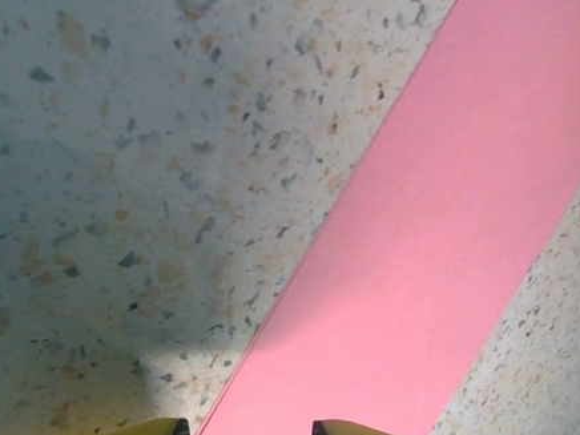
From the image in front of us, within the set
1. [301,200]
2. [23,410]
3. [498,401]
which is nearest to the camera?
[23,410]

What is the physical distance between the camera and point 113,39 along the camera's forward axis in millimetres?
66

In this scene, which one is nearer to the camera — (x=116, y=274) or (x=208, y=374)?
(x=116, y=274)

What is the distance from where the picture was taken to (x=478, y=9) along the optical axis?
0.359 ft

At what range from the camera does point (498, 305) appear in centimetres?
17.1

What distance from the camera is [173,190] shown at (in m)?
0.079

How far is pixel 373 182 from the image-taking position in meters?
0.108

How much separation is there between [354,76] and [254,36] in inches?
0.91

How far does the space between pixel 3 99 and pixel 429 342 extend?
12.6 cm

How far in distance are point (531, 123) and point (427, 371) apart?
0.075 m

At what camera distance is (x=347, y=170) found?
0.103 meters

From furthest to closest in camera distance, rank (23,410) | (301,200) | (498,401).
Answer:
(498,401) > (301,200) > (23,410)

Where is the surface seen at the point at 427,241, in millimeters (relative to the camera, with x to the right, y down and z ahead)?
(33, 6, 128)

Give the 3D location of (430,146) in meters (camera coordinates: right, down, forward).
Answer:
(0.030, -0.015, 0.115)

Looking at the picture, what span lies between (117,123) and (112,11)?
0.014 m

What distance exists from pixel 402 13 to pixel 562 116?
0.074m

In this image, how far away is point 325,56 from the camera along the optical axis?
0.089m

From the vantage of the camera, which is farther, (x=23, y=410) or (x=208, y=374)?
(x=208, y=374)

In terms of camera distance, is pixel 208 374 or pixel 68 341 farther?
pixel 208 374

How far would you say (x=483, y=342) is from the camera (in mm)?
176

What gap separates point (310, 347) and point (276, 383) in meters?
0.011

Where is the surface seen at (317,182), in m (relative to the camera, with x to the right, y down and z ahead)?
(0.005, -0.006, 0.099)

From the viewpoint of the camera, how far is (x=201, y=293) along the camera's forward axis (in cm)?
9.0
